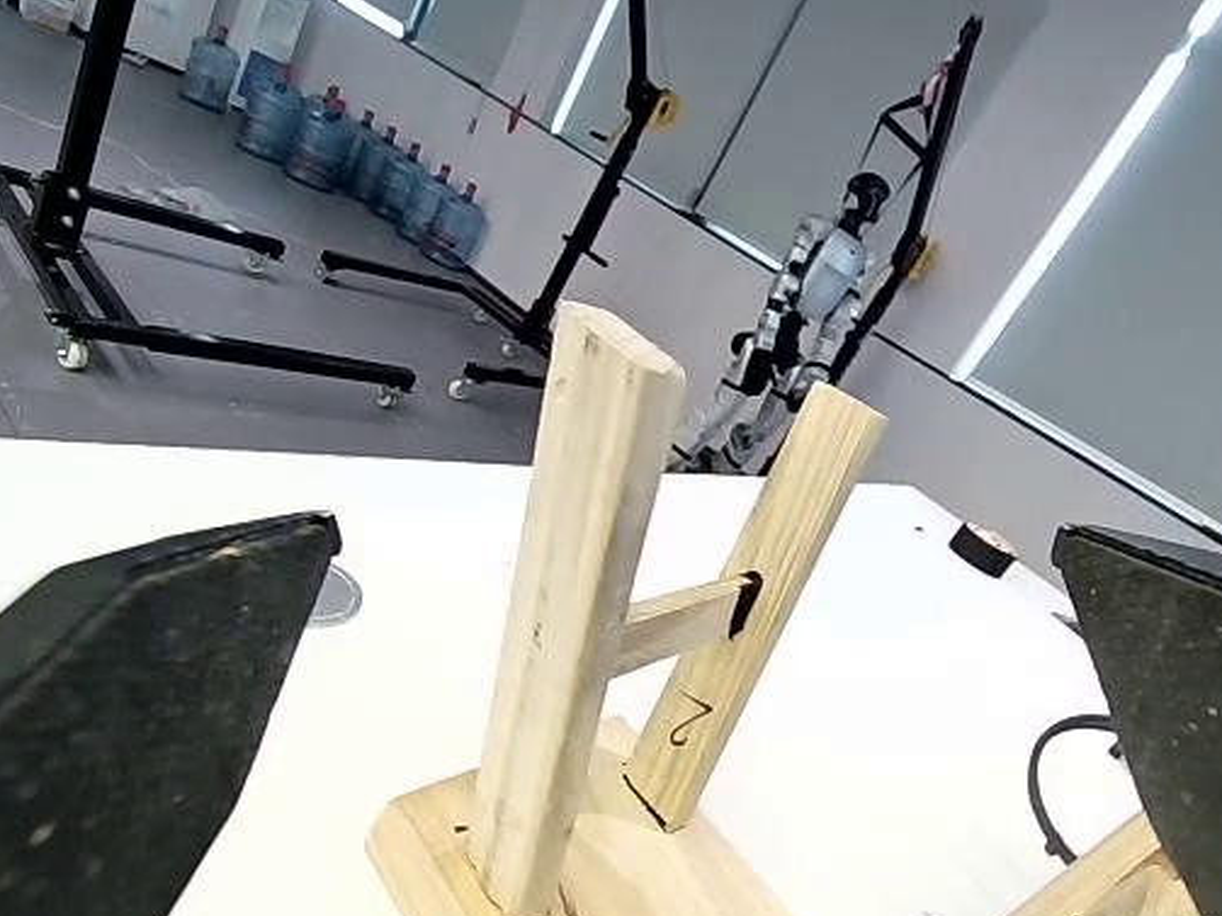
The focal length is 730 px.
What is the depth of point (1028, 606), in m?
1.196
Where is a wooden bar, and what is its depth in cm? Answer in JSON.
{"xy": [836, 431], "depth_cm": 32.6}
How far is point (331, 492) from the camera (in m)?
0.482
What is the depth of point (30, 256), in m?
1.785
